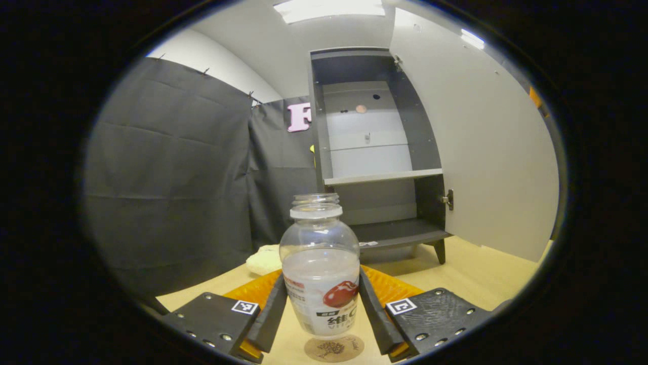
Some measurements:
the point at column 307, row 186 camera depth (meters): 1.052
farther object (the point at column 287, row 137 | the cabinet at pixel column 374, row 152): point at column 287, row 137
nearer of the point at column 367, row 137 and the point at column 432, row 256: point at column 432, row 256
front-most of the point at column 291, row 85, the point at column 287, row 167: point at column 287, row 167
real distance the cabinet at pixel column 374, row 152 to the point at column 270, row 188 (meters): 0.734
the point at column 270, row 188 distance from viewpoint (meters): 1.078
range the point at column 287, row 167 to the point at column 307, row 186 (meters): 0.215
